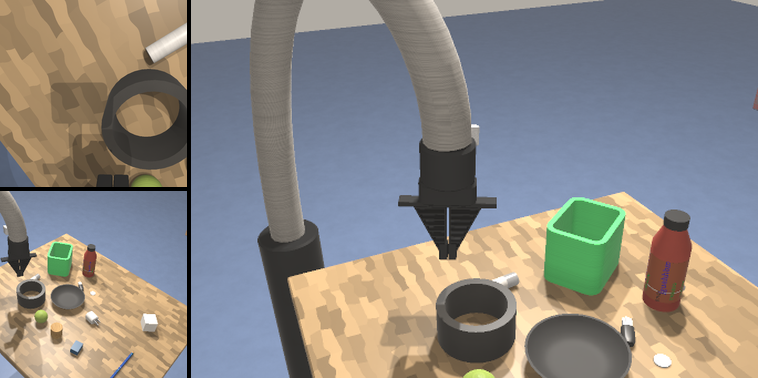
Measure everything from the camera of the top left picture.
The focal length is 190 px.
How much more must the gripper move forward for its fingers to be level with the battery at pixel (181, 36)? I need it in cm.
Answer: 10.0cm
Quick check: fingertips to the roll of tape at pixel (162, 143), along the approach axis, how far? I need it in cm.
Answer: 9.2cm
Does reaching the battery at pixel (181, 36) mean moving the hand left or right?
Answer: right
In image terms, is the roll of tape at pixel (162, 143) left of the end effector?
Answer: no
